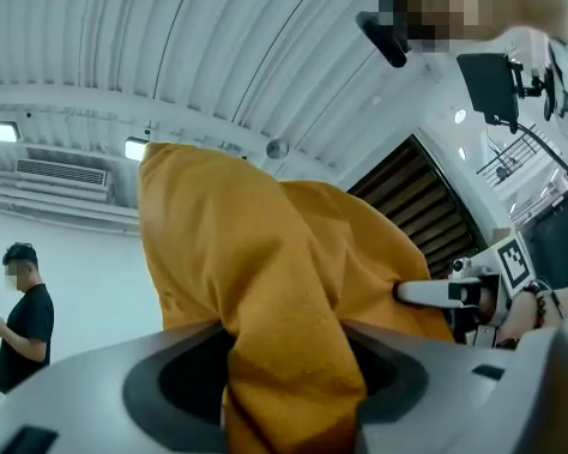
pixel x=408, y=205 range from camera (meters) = 2.439
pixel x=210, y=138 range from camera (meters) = 1.597
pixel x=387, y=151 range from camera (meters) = 1.840
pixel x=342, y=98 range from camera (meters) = 1.545
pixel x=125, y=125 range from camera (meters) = 1.200
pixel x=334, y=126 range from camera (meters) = 1.804
